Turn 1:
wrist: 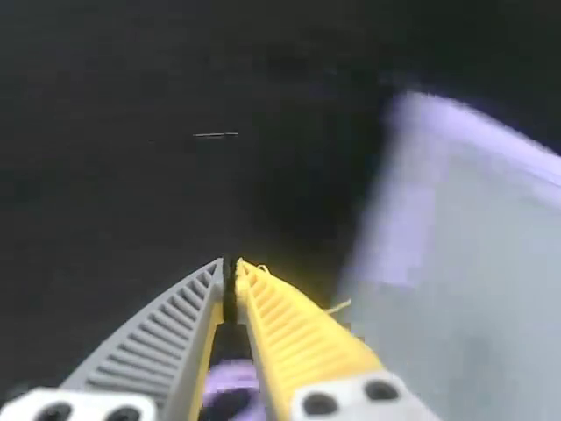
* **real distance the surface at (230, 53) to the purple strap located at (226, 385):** 14 centimeters.
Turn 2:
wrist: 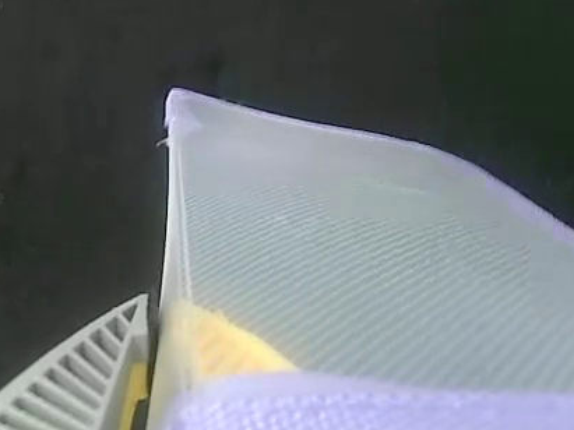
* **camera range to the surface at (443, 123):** 27 centimeters.
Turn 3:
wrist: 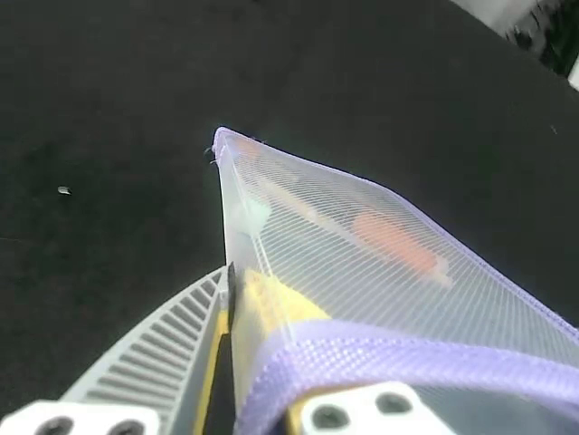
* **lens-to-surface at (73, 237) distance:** 25 centimeters.
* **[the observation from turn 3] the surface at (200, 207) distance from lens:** 27 centimeters.
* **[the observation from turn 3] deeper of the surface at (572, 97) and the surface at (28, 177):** The surface at (572, 97).
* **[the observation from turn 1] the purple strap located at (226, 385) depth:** 17 centimeters.
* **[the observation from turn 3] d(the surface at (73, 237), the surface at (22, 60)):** 12 centimeters.
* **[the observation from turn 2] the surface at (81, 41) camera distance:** 25 centimeters.
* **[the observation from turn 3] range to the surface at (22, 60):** 26 centimeters.
